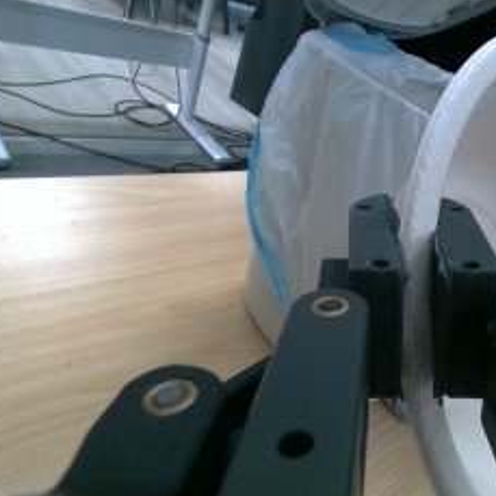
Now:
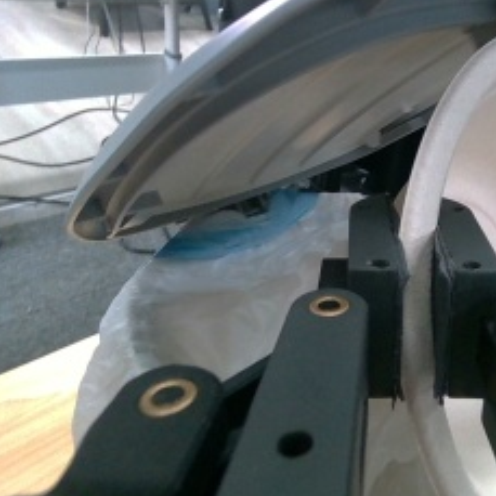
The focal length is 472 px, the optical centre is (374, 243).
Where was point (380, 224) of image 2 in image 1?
on the gripper
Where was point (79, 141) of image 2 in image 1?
[93, 99]
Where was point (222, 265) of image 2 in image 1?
[349, 50]
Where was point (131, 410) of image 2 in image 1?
on the gripper
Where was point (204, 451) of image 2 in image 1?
on the gripper
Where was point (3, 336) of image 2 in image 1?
hidden
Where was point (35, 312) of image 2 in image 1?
hidden
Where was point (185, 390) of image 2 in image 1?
on the gripper
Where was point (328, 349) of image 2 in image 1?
on the gripper
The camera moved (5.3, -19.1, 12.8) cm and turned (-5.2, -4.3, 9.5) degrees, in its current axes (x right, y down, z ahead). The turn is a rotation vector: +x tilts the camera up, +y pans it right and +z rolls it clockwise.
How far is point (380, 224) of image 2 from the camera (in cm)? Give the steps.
Match in image 1: it moves with the camera, so can't triangulate
Estimated depth ≈ 10.6 cm
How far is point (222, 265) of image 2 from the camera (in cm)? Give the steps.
Match in image 1: (349, 50)
Lens distortion: small
With the camera's turn undone = (349, 50) rotated by (5.2, 4.3, -9.5) degrees = (348, 3)
Shift in y = 3 - 265 = -262 px
Pixels from centre = 3 - 243 = -240 px
Depth = (focal length × move down - pixels from centre × move ahead) / shift = (472 × (-19.1) - (-240) × 12.8) / (-262) = (-9015.2 - (-3072)) / (-262) = -5943.2 / (-262) = 22.7 cm
